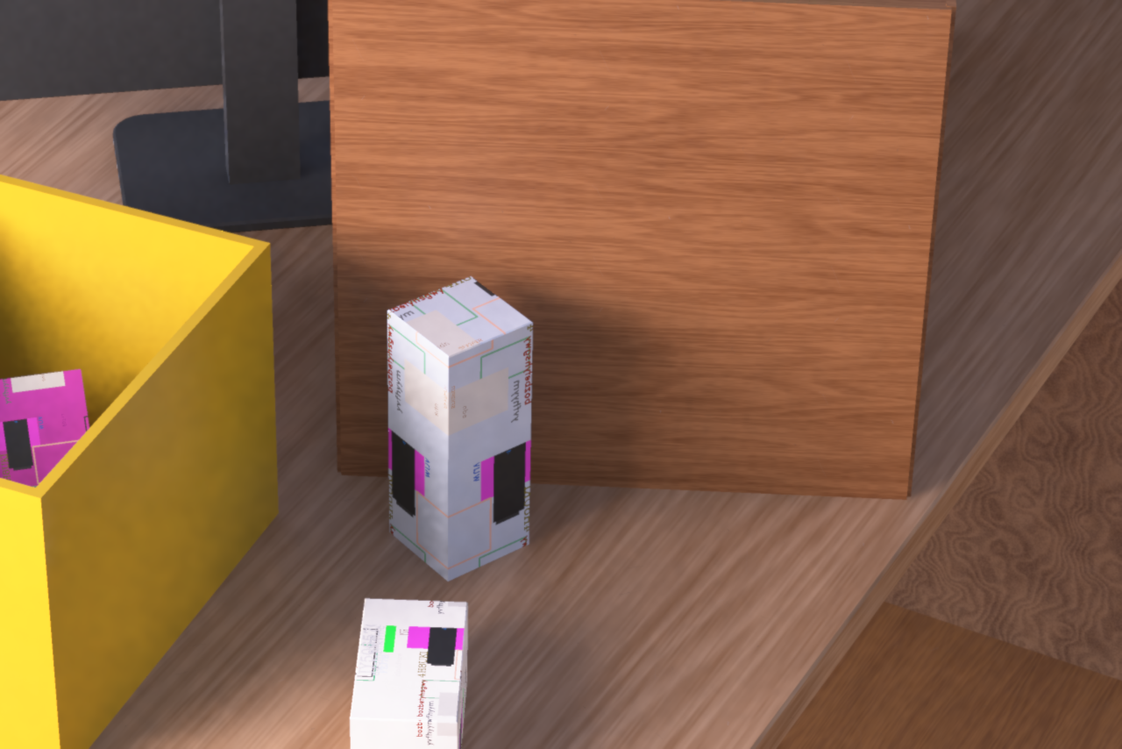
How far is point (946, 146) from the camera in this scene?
115.20 inches

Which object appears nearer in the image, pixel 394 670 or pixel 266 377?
pixel 394 670

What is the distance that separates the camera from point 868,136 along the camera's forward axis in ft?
7.805

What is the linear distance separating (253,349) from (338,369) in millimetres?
111

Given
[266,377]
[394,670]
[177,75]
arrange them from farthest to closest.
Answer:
[177,75]
[266,377]
[394,670]

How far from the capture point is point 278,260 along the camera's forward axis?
109.23 inches

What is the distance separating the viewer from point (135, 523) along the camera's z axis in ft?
7.550

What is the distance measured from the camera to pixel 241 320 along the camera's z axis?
2.380 m

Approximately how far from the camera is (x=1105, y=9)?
311.0 cm

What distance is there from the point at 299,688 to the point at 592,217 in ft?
1.190

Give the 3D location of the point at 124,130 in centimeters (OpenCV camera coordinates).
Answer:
(-34.3, -19.2, 290.2)

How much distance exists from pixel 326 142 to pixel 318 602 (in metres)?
0.561

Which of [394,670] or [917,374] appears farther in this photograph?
[917,374]

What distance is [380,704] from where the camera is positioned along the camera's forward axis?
225.9 centimetres

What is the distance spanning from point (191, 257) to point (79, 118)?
1.811 feet

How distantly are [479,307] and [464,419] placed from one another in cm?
7.4

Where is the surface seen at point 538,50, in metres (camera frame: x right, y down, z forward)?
(-0.014, -0.206, 2.353)

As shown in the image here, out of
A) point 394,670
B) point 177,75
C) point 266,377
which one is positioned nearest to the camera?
point 394,670

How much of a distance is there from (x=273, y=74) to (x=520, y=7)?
494mm

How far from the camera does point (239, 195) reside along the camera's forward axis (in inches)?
111.36

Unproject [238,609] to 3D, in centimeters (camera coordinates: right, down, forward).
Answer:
(-21.2, 15.5, 243.4)

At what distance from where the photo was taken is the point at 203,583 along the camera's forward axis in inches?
95.55
